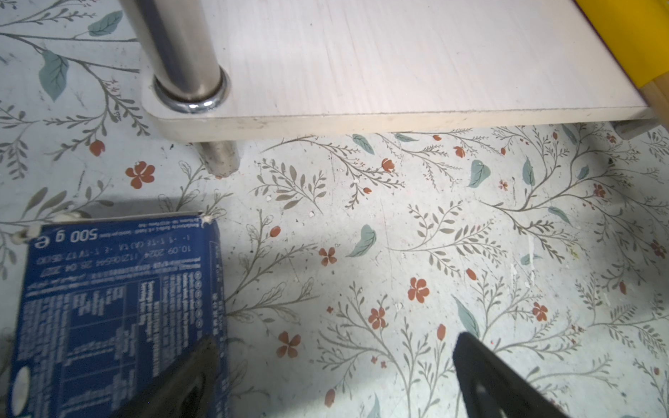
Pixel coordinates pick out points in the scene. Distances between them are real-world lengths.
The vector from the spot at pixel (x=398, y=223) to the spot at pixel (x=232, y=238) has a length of 0.117 metres.
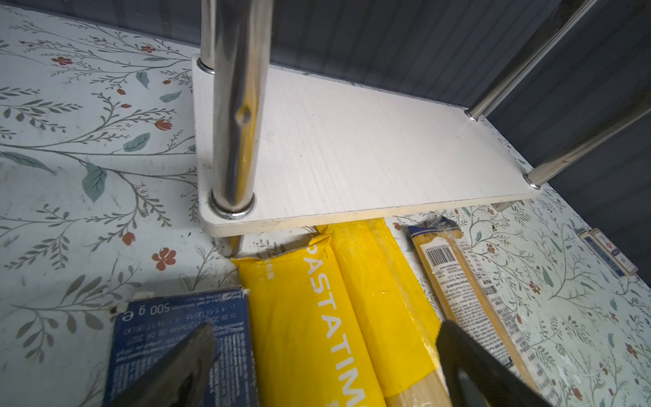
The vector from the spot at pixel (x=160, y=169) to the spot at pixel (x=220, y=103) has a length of 0.169 metres.
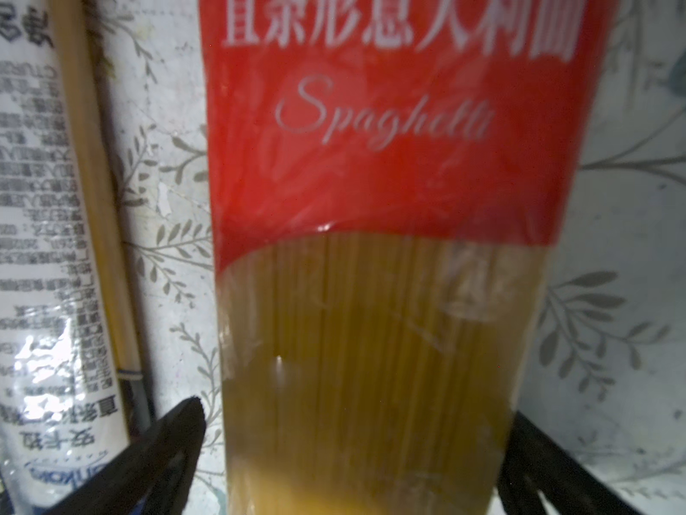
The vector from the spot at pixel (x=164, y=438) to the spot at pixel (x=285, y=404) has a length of 0.037 metres.
